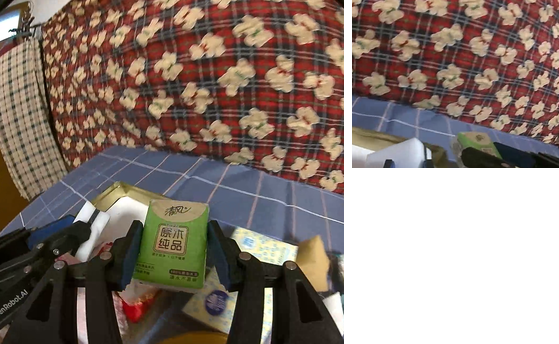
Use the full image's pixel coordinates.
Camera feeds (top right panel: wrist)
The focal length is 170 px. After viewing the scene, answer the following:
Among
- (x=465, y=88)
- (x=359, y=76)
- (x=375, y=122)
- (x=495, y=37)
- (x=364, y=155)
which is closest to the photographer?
(x=364, y=155)

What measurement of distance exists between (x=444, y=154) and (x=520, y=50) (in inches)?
15.25

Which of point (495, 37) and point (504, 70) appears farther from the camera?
point (504, 70)

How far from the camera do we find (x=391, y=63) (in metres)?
0.395

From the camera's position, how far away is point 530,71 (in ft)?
1.725

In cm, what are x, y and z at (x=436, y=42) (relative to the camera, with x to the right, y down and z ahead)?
(-4.2, -10.4, 40.4)

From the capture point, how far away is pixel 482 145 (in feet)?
0.548

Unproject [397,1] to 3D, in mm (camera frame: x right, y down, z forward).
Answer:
(-119, -201, 344)

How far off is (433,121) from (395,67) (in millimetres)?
174

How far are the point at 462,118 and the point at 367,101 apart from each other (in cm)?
29.3

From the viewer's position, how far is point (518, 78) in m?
0.524

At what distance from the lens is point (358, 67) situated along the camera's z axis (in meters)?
0.375

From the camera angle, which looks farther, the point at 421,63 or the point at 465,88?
the point at 465,88

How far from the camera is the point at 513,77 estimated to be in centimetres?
51.2

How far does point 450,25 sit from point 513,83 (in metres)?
0.267

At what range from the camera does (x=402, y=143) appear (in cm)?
11.8

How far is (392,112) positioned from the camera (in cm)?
40.2
